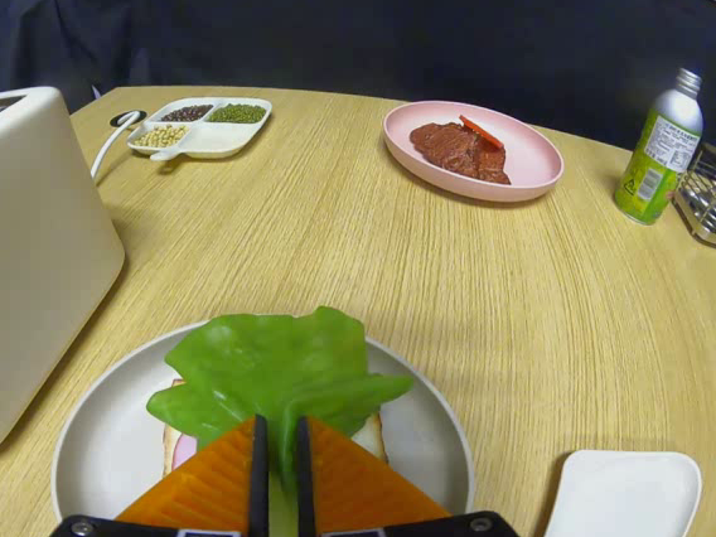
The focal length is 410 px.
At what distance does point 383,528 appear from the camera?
0.07 meters

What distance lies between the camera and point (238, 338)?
6.69 inches

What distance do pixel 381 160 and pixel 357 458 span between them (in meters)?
0.37

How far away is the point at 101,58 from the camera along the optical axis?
70.1 cm

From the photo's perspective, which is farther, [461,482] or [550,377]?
[550,377]

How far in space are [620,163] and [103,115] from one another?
2.606 ft

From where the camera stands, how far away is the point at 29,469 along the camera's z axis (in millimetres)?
154

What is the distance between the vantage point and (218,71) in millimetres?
701

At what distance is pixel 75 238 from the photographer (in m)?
0.20

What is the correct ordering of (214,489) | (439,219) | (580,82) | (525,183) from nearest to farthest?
(214,489)
(439,219)
(525,183)
(580,82)

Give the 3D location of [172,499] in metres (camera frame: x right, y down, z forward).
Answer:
(-0.043, 0.068, 0.081)

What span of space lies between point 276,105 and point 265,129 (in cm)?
8.9

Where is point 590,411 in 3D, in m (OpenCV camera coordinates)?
(0.158, 0.106, 0.226)

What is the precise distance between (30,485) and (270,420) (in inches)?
6.67

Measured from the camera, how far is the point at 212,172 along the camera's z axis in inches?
15.34

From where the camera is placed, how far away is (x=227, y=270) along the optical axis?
292mm

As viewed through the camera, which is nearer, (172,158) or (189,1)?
(172,158)

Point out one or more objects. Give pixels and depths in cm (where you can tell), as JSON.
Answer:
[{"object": "round plate", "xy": [103, 440], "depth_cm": 16.9}, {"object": "leafy greens", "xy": [274, 368], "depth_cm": 16.2}, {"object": "bread", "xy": [367, 434]}]
